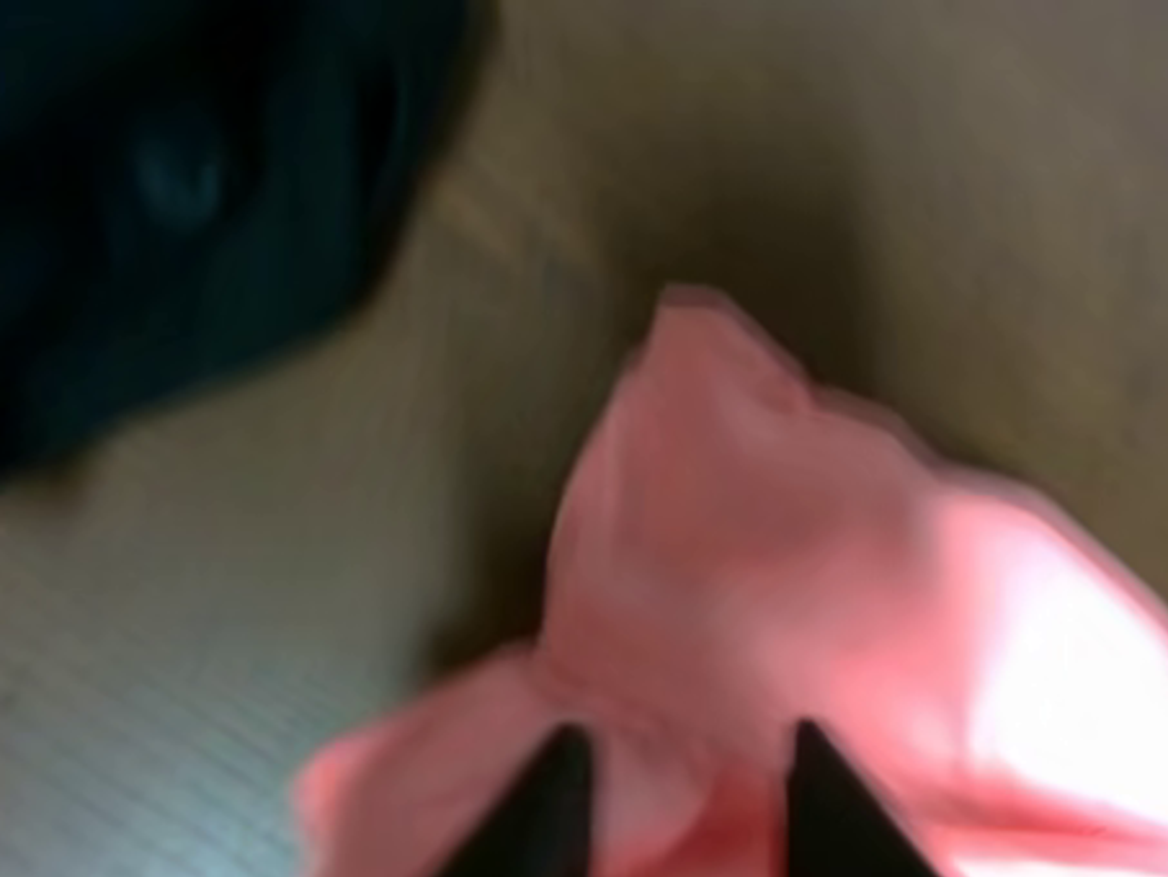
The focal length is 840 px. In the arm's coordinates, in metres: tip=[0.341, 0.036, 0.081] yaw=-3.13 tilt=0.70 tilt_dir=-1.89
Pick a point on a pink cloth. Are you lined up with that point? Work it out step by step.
Pink cloth: at (810, 576)
Going straight down, the gripper lands at: (565, 705)
Gap right in the image ≈ 0.052 m
Gap up in the image ≈ 0.026 m
Image right, in the arm's axes = (cos(yaw), sin(yaw)) = (cos(-3.13), sin(-3.13)) = (-1.000, -0.012)
Image up, in the arm's axes = (-sin(yaw), cos(yaw)) = (0.012, -1.000)
Move = gap right * image right + gap up * image up = 0.052 * (-1.000, -0.012) + 0.026 * (0.012, -1.000) = (-0.052, -0.027) m
Goal = tip + move = (0.341, 0.036) + (-0.052, -0.027) = (0.289, 0.009) m
Length of the move = sqrt((-0.052)^2 + (-0.027)^2) = 0.059 m
Lined up (within 0.02 m)? 0.059 >= 0.02, so no
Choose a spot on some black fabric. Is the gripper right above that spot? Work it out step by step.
Black fabric: at (130, 163)
Going straight down, the gripper lands at: (565, 705)
Gap right in the image ≈ -0.077 m
Gap up in the image ≈ 0.085 m
Image right, in the arm's axes = (cos(yaw), sin(yaw)) = (cos(-3.13), sin(-3.13)) = (-1.000, -0.012)
Image up, in the arm's axes = (-sin(yaw), cos(yaw)) = (0.012, -1.000)
Move = gap right * image right + gap up * image up = -0.077 * (-1.000, -0.012) + 0.085 * (0.012, -1.000) = (0.078, -0.084) m
Goal = tip + move = (0.341, 0.036) + (0.078, -0.084) = (0.419, -0.048) m
Length of the move = sqrt(0.078^2 + (-0.084)^2) = 0.115 m
Lined up (within 0.02 m)? 0.115 >= 0.02, so no
